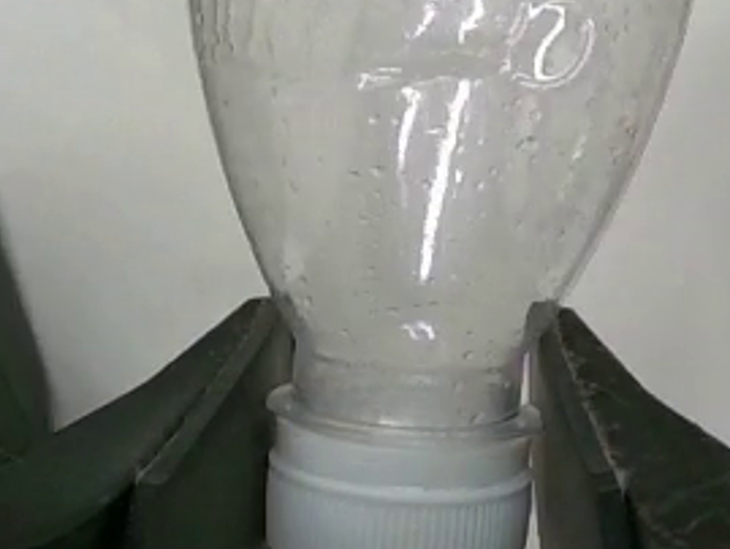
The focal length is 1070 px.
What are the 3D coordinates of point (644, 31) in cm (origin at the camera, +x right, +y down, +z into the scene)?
(3.3, -2.9, 12.3)

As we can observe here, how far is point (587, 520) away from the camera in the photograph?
0.278 feet

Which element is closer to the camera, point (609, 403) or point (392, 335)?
point (609, 403)

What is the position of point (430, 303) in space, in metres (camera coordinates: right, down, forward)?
(0.008, 0.003, 0.122)

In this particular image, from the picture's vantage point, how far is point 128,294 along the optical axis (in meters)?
0.450

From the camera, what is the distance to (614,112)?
12.3 cm

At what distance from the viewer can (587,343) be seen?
0.405 feet

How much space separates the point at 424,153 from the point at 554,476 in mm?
38

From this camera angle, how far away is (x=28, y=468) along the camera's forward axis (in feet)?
0.298

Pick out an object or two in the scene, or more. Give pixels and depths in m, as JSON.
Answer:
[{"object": "white cap", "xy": [397, 504], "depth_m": 0.116}]

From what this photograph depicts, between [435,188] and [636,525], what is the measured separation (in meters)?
0.055

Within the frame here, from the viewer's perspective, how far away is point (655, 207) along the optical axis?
1.602ft

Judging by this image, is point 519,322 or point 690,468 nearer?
point 690,468

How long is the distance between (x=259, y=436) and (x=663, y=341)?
365mm

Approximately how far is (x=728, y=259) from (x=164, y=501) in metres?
0.434

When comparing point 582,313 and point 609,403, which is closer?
point 609,403

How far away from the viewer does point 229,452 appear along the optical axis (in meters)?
0.113

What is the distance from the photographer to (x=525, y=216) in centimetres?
12.3
